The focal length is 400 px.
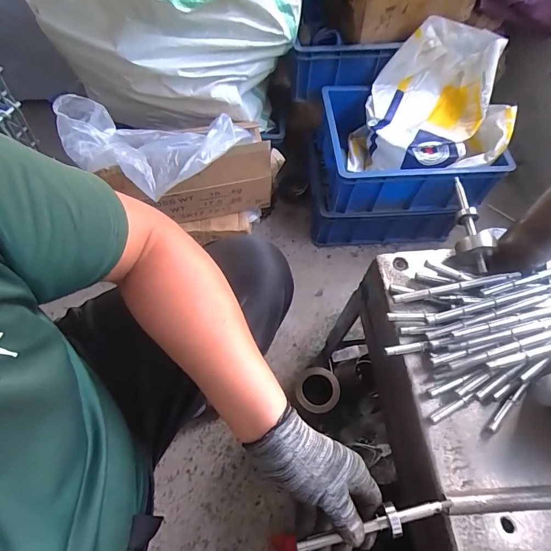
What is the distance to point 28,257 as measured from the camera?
0.285 m

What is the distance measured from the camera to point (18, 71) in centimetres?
114.6

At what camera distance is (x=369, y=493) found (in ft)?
1.346

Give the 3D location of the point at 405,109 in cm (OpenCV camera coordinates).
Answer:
(31.7, -40.5, 96.7)

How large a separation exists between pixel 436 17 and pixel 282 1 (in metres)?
0.336

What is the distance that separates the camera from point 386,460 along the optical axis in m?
0.790

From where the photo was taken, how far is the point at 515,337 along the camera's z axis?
1.569 feet

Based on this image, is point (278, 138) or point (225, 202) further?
point (278, 138)

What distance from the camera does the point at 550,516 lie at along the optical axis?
426 millimetres

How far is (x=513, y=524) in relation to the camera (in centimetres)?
42.4

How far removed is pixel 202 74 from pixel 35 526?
870 millimetres

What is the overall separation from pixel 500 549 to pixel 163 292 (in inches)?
17.36

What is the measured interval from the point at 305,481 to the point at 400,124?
846 mm

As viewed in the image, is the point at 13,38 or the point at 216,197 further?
the point at 13,38

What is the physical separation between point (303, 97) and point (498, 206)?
65.6cm

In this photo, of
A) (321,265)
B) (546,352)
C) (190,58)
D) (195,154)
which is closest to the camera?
(546,352)

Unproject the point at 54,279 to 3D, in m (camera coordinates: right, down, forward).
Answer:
(-0.175, 0.003, 0.315)

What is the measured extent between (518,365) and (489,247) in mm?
158

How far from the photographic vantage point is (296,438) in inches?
15.16

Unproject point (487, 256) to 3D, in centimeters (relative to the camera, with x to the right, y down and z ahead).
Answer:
(29.7, -2.6, 55.5)

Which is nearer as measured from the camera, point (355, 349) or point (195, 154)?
point (195, 154)

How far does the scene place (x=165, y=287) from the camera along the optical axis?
0.408 metres

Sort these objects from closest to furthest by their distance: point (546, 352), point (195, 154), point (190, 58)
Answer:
1. point (546, 352)
2. point (195, 154)
3. point (190, 58)
